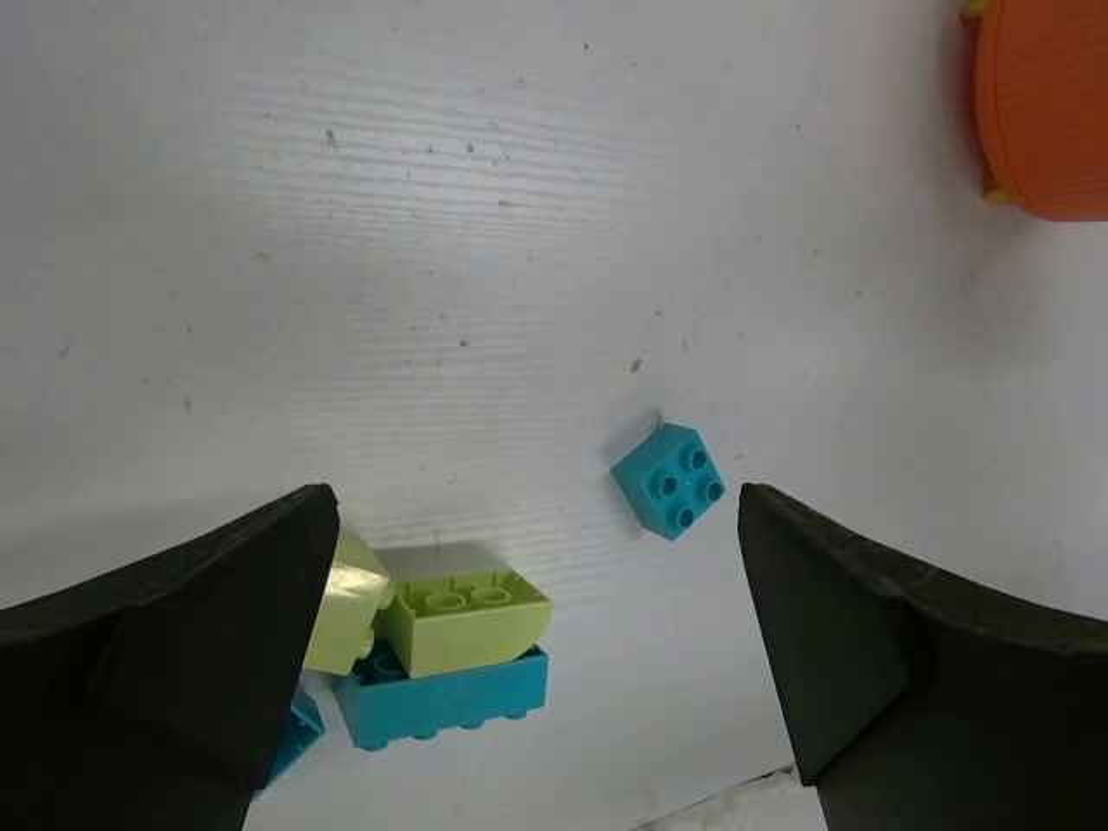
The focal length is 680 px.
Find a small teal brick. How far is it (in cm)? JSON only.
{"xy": [667, 476], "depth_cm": 24.8}
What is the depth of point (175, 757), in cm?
9.0
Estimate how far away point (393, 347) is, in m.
0.216
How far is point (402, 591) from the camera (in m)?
0.226
